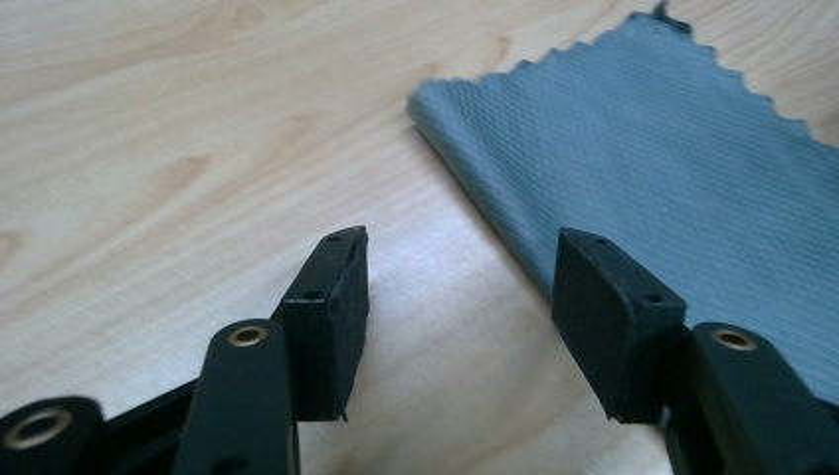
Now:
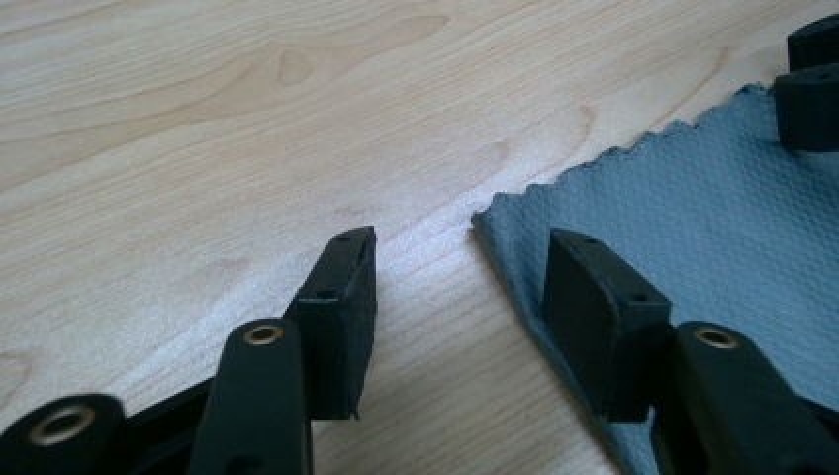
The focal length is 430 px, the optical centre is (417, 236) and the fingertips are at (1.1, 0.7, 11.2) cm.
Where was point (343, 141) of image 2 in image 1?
[295, 68]
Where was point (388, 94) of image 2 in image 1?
[332, 32]
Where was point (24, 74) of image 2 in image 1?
[4, 25]
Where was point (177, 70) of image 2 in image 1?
[143, 20]
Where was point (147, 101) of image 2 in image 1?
[117, 44]
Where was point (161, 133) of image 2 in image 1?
[130, 66]
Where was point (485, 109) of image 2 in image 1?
[416, 41]
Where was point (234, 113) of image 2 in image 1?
[196, 50]
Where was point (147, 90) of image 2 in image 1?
[116, 35]
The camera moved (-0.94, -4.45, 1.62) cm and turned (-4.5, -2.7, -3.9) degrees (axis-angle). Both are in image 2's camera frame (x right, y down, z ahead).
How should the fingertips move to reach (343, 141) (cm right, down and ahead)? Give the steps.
Match in image 1: (295, 68)
Lens distortion: small
With the camera's turn undone = (295, 68) rotated by (4.5, 2.7, 3.9) degrees = (326, 23)
Parallax in y = 23 - 141 = -118 px
Pixels from centre = 23 - 236 = -213 px
Depth = (focal length × move down - pixels from centre × move ahead) / parallax = (430 × (-4.45) - (-213) × 1.62) / (-118) = (-1913.5 - (-345.06)) / (-118) = -1568.44 / (-118) = 13.3 cm
Right of the camera = (x - centre x) × depth / focal length = (343 - 417) × 13.3 / 430 = -2.3 cm
Down from the camera = (y - centre y) × depth / focal length = (141 - 236) × 13.3 / 430 = -2.9 cm
From the fingertips = (right, down, depth) - fingertips = (-2.3, -2.9, 13.3) - (1.1, 0.7, 11.2) = (-3.4, -3.6, 2.1) cm
Would closing now pinch that exact spot? no
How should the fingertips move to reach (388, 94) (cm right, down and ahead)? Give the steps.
Match in image 1: (332, 32)
Lens distortion: small
With the camera's turn undone = (332, 32) rotated by (4.5, 2.7, 3.9) degrees = (365, -14)
Parallax in y = -14 - 94 = -108 px
Pixels from centre = -14 - 236 = -250 px
Depth = (focal length × move down - pixels from centre × move ahead) / parallax = (430 × (-4.45) - (-250) × 1.62) / (-108) = (-1913.5 - (-405)) / (-108) = -1508.5 / (-108) = 14.0 cm
Right of the camera = (x - centre x) × depth / focal length = (388 - 417) × 14.0 / 430 = -0.9 cm
Down from the camera = (y - centre y) × depth / focal length = (94 - 236) × 14.0 / 430 = -4.6 cm
From the fingertips = (right, down, depth) - fingertips = (-0.9, -4.6, 14.0) - (1.1, 0.7, 11.2) = (-2.0, -5.3, 2.8) cm
Would closing now pinch that exact spot? no
